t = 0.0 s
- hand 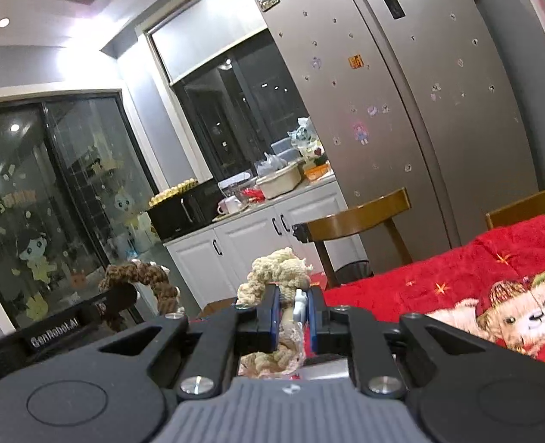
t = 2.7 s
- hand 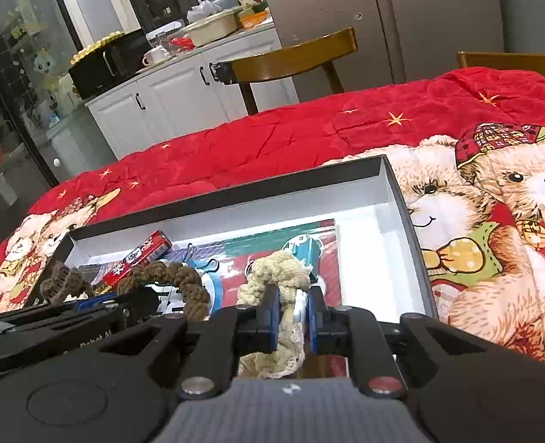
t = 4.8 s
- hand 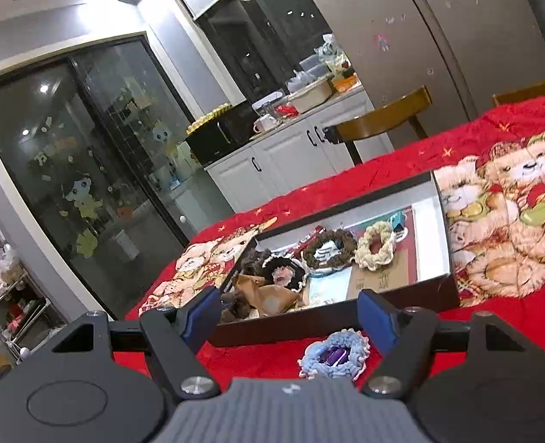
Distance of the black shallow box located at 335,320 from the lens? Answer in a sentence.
The camera is 1.0 feet from the black shallow box located at 335,320.
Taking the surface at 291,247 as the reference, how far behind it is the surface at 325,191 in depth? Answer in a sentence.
The surface at 325,191 sits 0.4 feet further back.
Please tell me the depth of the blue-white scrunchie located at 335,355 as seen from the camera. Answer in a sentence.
It's 0.9 feet away.
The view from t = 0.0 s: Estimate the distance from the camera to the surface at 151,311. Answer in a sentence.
I'd estimate 6.9 feet.
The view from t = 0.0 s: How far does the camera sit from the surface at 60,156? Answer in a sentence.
The camera is 5.7 feet from the surface at 60,156.
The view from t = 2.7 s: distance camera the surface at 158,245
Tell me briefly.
Estimated at 0.8 feet.
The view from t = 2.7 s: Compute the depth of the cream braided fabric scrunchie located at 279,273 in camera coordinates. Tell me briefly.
Somewhere near 0.5 feet.
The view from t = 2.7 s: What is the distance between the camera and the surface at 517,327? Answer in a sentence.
I'd estimate 0.4 feet.
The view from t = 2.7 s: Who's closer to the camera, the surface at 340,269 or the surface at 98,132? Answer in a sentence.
I'd say the surface at 340,269.
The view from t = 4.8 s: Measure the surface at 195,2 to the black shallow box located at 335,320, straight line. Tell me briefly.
8.7 feet or so.
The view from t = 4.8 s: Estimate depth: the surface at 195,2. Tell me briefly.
Roughly 6.8 feet.
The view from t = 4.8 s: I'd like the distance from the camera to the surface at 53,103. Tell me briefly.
Around 5.2 feet.
